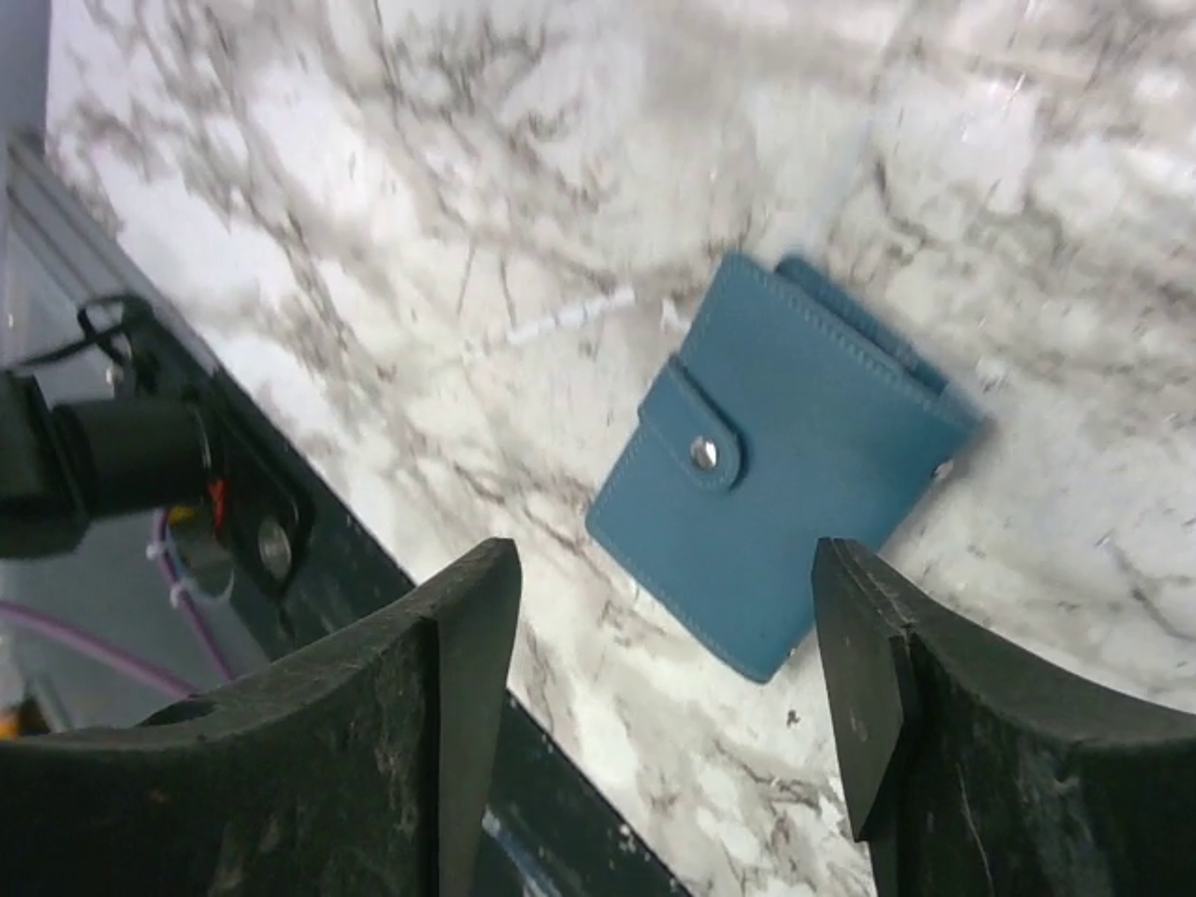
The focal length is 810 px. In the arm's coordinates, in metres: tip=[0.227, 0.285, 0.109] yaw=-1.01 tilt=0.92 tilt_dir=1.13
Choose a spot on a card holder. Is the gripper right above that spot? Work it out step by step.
Card holder: at (806, 425)
Where the gripper would land: (845, 490)
Error right in the image ≈ -0.010 m
Error up in the image ≈ 0.017 m
Image right, in the arm's axes = (cos(yaw), sin(yaw)) = (cos(-1.01), sin(-1.01)) = (0.532, -0.847)
Image up, in the arm's axes = (-sin(yaw), cos(yaw)) = (0.847, 0.532)
Move = error right × image right + error up × image up = -0.010 × (0.532, -0.847) + 0.017 × (0.847, 0.532) = (0.009, 0.018) m
New position = tip + move = (0.227, 0.285) + (0.009, 0.018) = (0.236, 0.303) m
Distance to move = √(0.009² + 0.018²) = 0.02012 m
Lined up (within 0.02 m)? 0.02012 ≥ 0.02, so no
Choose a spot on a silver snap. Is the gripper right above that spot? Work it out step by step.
Silver snap: at (707, 456)
Where the gripper would land: (845, 490)
Error right in the image ≈ -0.039 m
Error up in the image ≈ 0.007 m
Image right, in the arm's axes = (cos(yaw), sin(yaw)) = (cos(-1.01), sin(-1.01)) = (0.532, -0.847)
Image up, in the arm's axes = (-sin(yaw), cos(yaw)) = (0.847, 0.532)
Move = error right × image right + error up × image up = -0.039 × (0.532, -0.847) + 0.007 × (0.847, 0.532) = (-0.015, 0.037) m
New position = tip + move = (0.227, 0.285) + (-0.015, 0.037) = (0.212, 0.322) m
Distance to move = √((-0.015)² + 0.037²) = 0.040 m
Lined up (within 0.02 m)? 0.040 ≥ 0.02, so no
